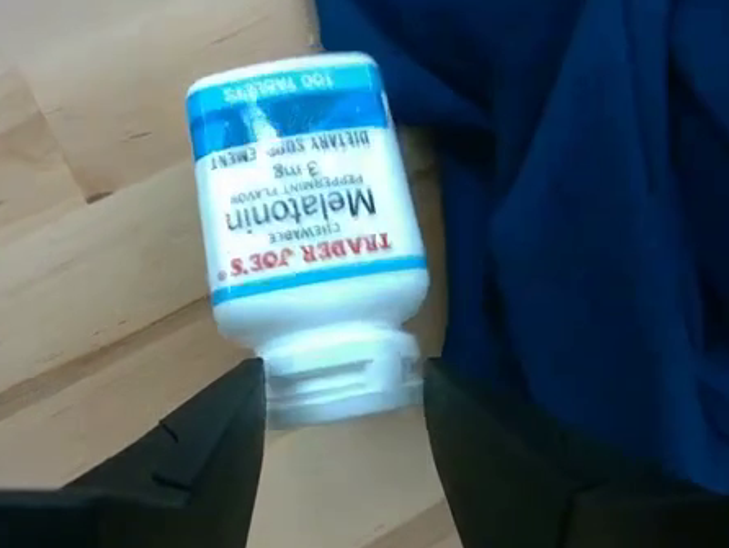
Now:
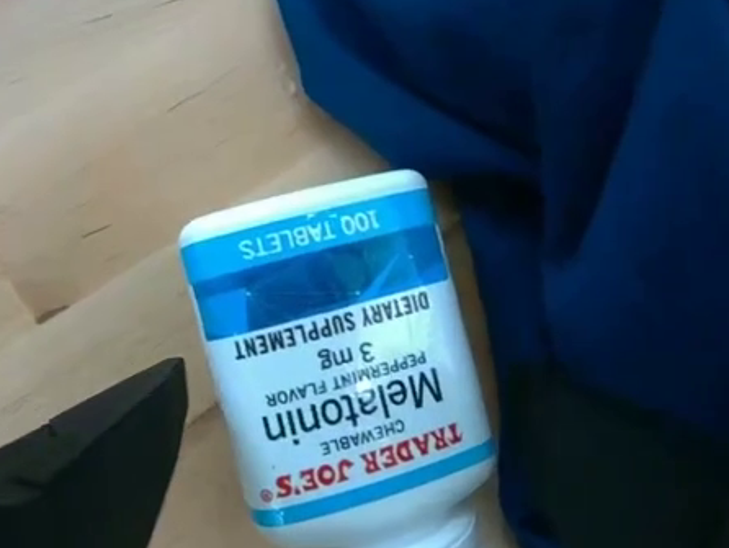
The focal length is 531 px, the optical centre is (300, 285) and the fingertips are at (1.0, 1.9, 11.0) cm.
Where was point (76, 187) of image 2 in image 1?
[128, 97]
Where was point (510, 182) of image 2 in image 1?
[473, 133]
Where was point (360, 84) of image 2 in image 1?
[365, 38]
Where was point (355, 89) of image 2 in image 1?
[360, 41]
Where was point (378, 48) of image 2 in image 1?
[382, 10]
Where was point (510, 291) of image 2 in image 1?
[466, 226]
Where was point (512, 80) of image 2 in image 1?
[478, 46]
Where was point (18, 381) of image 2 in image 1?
[67, 248]
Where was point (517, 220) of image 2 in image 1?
[477, 167]
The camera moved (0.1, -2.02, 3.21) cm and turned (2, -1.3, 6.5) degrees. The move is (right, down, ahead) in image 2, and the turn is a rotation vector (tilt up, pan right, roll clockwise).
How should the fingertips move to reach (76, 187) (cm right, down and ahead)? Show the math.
Match in image 1: (128, 97)
Lens distortion: small
Without the rotation = (128, 97) rotated by (-2, 1.3, -6.5) degrees = (124, 138)
Shift in y = 138 - 187 = -49 px
Pixels from centre = 138 - 285 = -147 px
Depth = (focal length * move down - pixels from centre * move ahead) / shift = (531 * (-2.02) - (-147) * 3.21) / (-49) = (-1072.62 - (-471.87)) / (-49) = -600.75 / (-49) = 12.3 cm
Right of the camera = (x - centre x) * depth / focal length = (76 - 300) * 12.3 / 531 = -5.2 cm
Down from the camera = (y - centre y) * depth / focal length = (187 - 285) * 12.3 / 531 = -2.3 cm
From the fingertips = (right, down, depth) - fingertips = (-5.2, -2.3, 12.3) - (1.0, 1.9, 11.0) = (-6.2, -4.2, 1.3) cm
Would the fingertips close on that exact spot? no
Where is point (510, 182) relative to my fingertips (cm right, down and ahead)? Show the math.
Match in image 1: (473, 133)
Lens distortion: small
Without the rotation = (473, 133) rotated by (-2, 1.3, -6.5) degrees = (467, 133)
Shift in y = 133 - 182 = -49 px
Pixels from centre = 133 - 285 = -152 px
Depth = (focal length * move down - pixels from centre * move ahead) / shift = (531 * (-2.02) - (-152) * 3.21) / (-49) = (-1072.62 - (-487.92)) / (-49) = -584.7 / (-49) = 11.9 cm
Right of the camera = (x - centre x) * depth / focal length = (510 - 300) * 11.9 / 531 = 4.7 cm
Down from the camera = (y - centre y) * depth / focal length = (182 - 285) * 11.9 / 531 = -2.3 cm
From the fingertips = (right, down, depth) - fingertips = (4.7, -2.3, 11.9) - (1.0, 1.9, 11.0) = (3.7, -4.2, 0.9) cm
Would the fingertips close on that exact spot? no
